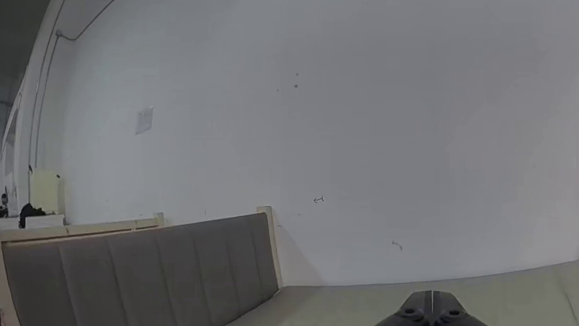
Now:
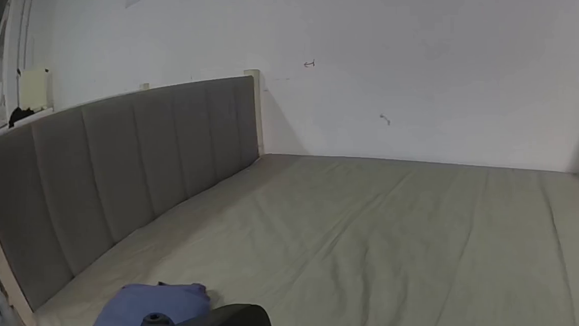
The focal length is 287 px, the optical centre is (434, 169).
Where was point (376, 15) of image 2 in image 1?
[374, 149]
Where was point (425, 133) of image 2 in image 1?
[437, 252]
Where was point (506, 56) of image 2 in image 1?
[499, 166]
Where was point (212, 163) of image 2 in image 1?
[236, 296]
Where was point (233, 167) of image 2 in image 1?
[255, 300]
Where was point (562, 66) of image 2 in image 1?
[552, 161]
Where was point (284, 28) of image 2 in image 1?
[292, 166]
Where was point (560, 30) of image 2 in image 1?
[543, 128]
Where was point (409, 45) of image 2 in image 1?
[408, 172]
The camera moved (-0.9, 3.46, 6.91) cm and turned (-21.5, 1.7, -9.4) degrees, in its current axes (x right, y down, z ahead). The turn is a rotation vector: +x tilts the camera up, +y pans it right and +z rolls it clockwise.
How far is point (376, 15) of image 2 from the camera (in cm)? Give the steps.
In image 1: (374, 149)
Lens distortion: too large to triangulate
Depth ≈ 99.7 cm
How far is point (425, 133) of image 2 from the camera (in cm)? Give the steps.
In image 1: (437, 252)
Lens distortion: small
Without the rotation = (437, 252) rotated by (21.5, -1.7, 9.4) degrees = (424, 141)
Disparity in y = 141 − 133 = 8 px, too small to triangulate
Depth ≈ 116.5 cm
